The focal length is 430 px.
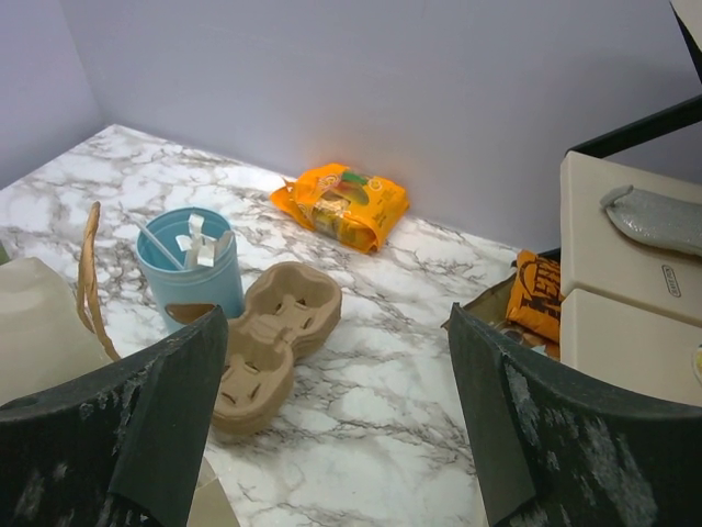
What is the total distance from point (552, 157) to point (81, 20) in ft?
2.810

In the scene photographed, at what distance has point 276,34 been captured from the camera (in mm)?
664

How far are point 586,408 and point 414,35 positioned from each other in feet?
2.060

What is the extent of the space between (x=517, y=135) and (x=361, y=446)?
476 millimetres

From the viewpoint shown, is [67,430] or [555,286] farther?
[555,286]

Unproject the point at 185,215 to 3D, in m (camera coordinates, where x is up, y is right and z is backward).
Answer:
(0.060, -0.201, -0.514)

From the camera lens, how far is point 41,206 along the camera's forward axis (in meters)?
0.716

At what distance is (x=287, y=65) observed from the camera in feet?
2.266

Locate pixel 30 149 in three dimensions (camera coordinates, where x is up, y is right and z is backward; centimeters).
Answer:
(21.7, -60.8, -79.8)

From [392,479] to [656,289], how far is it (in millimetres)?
321

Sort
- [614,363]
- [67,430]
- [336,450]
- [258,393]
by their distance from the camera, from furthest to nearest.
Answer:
[336,450]
[258,393]
[614,363]
[67,430]

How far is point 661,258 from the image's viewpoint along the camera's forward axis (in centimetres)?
40.1

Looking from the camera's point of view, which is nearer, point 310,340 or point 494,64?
point 310,340

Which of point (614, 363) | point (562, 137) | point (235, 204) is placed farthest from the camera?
point (235, 204)

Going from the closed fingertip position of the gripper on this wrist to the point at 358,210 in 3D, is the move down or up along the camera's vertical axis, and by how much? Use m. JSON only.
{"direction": "up", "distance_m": 0.106}

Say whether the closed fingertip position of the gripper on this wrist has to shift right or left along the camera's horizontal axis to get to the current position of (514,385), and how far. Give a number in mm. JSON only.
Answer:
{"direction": "right", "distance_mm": 40}

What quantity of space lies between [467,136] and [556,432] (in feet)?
2.097

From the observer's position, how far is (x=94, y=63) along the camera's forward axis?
32.91 inches

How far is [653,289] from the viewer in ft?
1.221

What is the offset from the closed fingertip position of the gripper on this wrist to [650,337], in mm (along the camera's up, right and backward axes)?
(-37, 239, -185)

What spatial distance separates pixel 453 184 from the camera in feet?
2.350

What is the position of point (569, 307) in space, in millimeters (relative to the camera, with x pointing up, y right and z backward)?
(-35, 178, -354)

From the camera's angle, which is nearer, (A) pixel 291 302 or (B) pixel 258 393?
(B) pixel 258 393

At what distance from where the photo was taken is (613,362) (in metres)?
0.312

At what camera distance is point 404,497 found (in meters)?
0.453

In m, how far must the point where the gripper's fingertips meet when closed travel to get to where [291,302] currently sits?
0.426

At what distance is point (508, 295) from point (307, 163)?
1.420ft
